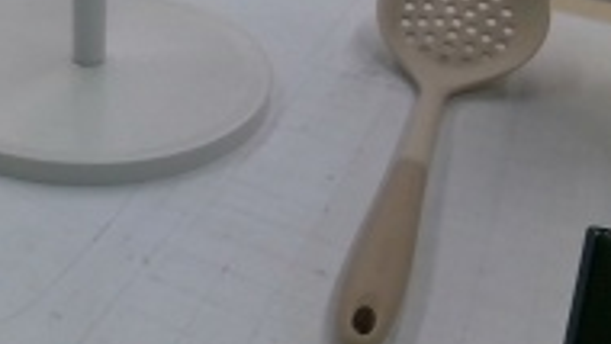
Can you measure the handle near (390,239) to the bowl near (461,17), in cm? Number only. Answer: 22.6
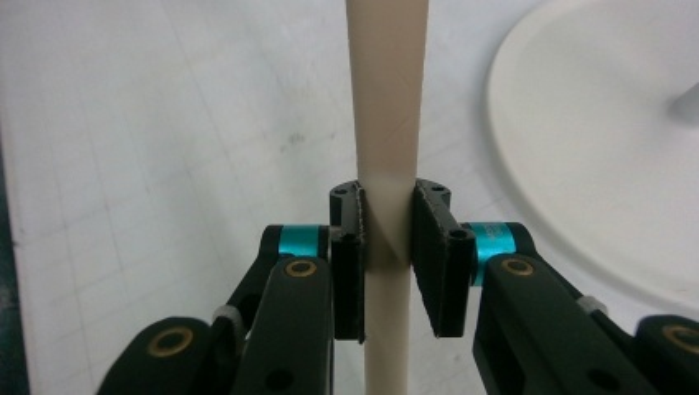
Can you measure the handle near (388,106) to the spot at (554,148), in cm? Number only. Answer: 14.3
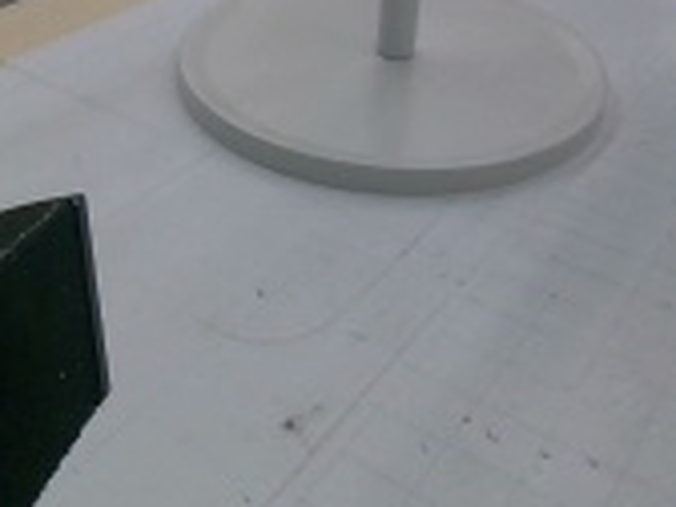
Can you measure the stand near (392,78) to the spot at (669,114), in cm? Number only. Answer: 14.1
